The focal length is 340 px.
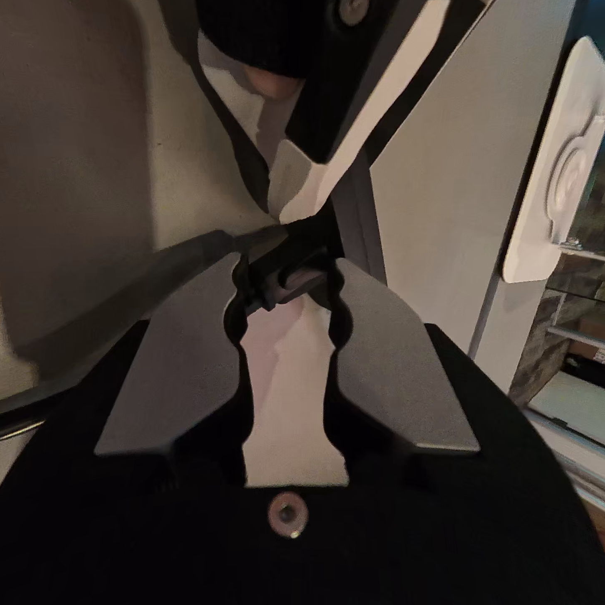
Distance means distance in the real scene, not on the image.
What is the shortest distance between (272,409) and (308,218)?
0.118 m

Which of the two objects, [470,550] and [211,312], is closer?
[470,550]

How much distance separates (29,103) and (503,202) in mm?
332

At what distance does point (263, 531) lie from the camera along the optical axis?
0.167ft

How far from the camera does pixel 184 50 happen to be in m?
0.111

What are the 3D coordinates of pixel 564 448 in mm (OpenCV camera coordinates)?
(2582, 1411, 3523)

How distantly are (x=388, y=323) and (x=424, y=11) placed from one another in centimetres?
7.0

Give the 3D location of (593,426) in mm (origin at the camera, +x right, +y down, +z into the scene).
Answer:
(2884, 1199, 3534)

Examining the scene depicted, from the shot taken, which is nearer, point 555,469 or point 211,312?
point 555,469

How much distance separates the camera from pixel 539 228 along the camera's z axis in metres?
0.363

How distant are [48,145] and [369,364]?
11.4 centimetres

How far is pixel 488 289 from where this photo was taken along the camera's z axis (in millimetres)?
342

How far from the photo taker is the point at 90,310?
122 millimetres

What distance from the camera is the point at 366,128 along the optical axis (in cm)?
9.1

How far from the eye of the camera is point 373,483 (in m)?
0.060

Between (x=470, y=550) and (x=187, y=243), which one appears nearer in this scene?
(x=470, y=550)

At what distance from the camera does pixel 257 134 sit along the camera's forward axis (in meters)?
0.105

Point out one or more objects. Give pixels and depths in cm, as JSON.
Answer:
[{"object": "plug", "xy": [274, 278], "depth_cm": 13.6}]
